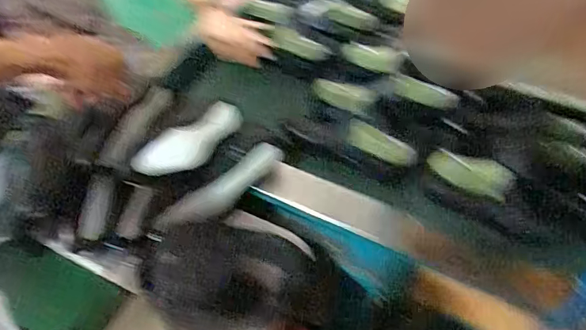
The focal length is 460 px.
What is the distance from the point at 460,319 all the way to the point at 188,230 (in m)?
0.517

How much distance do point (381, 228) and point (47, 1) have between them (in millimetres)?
914

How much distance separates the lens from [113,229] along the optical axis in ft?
2.385

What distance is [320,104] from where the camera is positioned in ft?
3.162

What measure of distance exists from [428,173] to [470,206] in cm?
9.5

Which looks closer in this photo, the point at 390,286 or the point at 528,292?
the point at 528,292

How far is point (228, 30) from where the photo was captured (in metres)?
1.077

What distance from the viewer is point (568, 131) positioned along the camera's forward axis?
86.4 cm

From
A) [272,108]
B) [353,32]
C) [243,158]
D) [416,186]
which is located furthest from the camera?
[353,32]

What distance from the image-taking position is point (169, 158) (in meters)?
0.682

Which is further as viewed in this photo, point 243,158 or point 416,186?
point 416,186

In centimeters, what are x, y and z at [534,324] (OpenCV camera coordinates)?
(40.4, 26.6, 77.1)

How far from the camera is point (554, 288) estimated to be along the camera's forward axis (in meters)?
0.737

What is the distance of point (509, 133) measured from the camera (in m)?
0.936

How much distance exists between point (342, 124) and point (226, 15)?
40.0 centimetres

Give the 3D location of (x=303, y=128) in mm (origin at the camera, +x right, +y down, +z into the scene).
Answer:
(22, -76, 952)

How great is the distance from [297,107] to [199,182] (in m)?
0.355

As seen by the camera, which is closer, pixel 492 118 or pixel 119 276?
pixel 119 276

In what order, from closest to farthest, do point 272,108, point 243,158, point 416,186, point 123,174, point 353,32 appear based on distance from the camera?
point 123,174 → point 243,158 → point 416,186 → point 272,108 → point 353,32

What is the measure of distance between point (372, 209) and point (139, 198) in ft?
1.373

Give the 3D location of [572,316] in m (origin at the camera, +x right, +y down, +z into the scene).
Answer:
(0.442, 0.238, 0.728)

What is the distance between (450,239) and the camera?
0.829m

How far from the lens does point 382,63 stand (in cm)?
104.7
